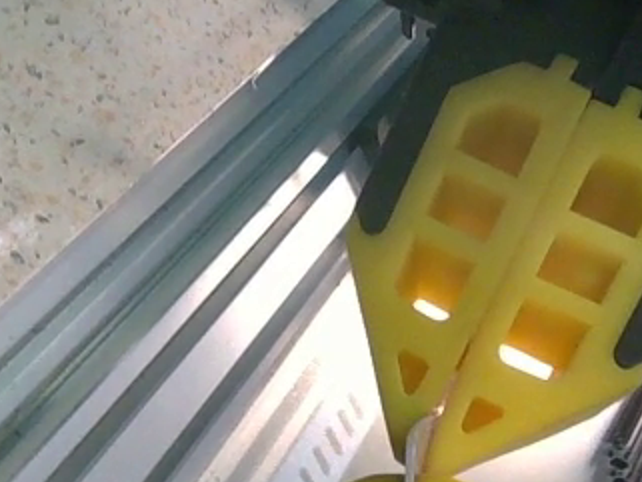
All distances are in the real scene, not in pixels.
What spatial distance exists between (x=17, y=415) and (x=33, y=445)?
0.01 metres

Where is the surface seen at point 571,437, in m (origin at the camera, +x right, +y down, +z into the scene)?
(0.197, 0.154, 0.598)

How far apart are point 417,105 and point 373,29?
27.1 centimetres

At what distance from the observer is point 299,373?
339 mm

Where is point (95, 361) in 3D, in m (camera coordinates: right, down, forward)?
(-0.072, 0.039, 0.259)

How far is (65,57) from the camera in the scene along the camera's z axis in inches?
9.70

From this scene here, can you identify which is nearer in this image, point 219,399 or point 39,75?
point 39,75

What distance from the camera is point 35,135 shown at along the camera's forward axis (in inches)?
9.41

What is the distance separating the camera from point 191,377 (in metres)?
0.29

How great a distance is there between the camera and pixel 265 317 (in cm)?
32.3

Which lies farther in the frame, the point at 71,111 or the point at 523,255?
the point at 71,111

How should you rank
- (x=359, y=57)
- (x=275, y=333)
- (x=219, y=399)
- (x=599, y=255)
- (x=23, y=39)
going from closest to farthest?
(x=599, y=255)
(x=23, y=39)
(x=219, y=399)
(x=275, y=333)
(x=359, y=57)

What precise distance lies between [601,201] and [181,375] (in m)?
0.20

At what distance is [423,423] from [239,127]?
0.21 meters

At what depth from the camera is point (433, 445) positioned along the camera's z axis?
11.5 centimetres

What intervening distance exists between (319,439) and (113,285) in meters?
0.13

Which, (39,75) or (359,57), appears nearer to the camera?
(39,75)

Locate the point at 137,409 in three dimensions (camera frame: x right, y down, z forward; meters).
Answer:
(-0.062, 0.057, 0.272)

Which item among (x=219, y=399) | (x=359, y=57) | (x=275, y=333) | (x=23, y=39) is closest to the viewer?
(x=23, y=39)

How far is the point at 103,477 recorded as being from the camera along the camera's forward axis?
26.1 centimetres

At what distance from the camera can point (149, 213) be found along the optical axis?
0.27 meters

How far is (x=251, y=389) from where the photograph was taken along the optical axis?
31.7 centimetres

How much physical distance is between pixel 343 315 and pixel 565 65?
25.8 cm
